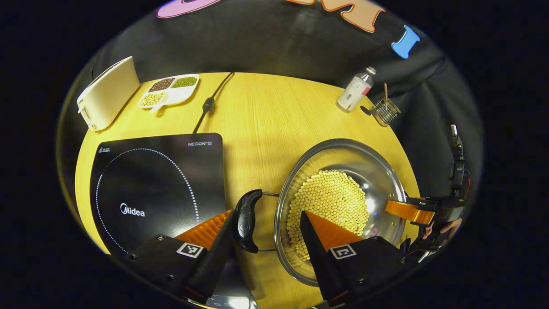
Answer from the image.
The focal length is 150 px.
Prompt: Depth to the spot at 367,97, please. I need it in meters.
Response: I'd say 0.567 m.

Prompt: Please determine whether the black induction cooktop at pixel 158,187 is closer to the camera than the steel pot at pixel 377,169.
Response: yep

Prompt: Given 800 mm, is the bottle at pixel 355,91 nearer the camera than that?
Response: yep

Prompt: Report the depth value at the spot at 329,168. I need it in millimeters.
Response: The depth is 238 mm.

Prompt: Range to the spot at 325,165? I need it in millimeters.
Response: 231 mm from the camera.

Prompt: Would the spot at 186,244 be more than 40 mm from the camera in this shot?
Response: yep

